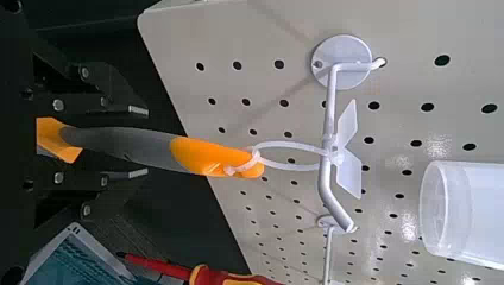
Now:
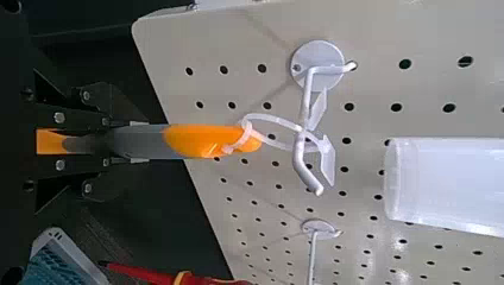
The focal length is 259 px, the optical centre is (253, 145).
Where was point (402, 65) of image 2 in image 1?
[438, 62]
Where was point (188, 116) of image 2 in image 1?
[199, 112]
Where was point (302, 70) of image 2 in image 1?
[324, 67]
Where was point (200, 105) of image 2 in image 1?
[212, 101]
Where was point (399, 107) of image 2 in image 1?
[431, 107]
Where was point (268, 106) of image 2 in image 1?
[285, 103]
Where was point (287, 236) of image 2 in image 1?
[301, 229]
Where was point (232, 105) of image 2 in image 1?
[246, 101]
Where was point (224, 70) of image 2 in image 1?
[237, 66]
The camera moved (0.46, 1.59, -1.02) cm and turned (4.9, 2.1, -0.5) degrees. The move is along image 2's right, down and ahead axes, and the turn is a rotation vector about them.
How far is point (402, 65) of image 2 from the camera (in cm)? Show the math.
In image 1: (438, 62)
Lens distortion: small
Corrected for the turn = (438, 62) rotated by (-4.9, -2.1, 0.5) degrees = (421, 89)
Parallax in y = 89 - 65 = 24 px
Pixels from centre = 89 - 145 = -56 px
Depth = (focal length · move down - pixels from centre · move ahead) / parallax = (259 · 1.59 - (-56) · (-1.02)) / 24 = (411.81 - 57.12) / 24 = 354.69 / 24 = 14.8 cm
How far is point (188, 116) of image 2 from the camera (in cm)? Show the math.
In image 1: (199, 112)
Lens distortion: small
Corrected for the turn = (199, 112) rotated by (-4.9, -2.1, 0.5) degrees = (190, 134)
Parallax in y = 134 - 116 = 18 px
Pixels from centre = 134 - 145 = -11 px
Depth = (focal length · move down - pixels from centre · move ahead) / parallax = (259 · 1.59 - (-11) · (-1.02)) / 18 = (411.81 - 11.22) / 18 = 400.59 / 18 = 22.3 cm
